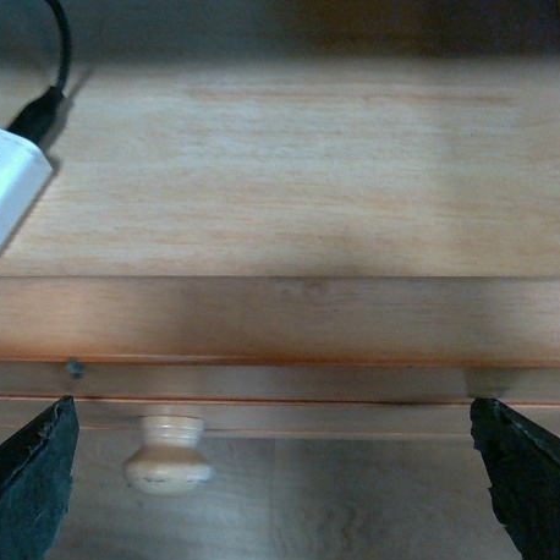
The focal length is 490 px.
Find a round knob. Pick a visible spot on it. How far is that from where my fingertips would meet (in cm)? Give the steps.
Where the fingertips would meet: at (265, 408), depth ≈ 10.0 cm
Round knob: at (169, 450), depth ≈ 11.3 cm
Forward = object depth − fingertip depth = 11.3 − 10.0 = 1.3 cm
Right of the fingertips ≈ -2.1 cm
Down from the fingertips ≈ 1.3 cm
Distance = √(forward² + right² + down²) = √(1.3² + (-2.1)² + 1.3²) = 2.8 cm
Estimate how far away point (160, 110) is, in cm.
21.8
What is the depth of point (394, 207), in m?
0.196
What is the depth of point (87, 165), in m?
0.208
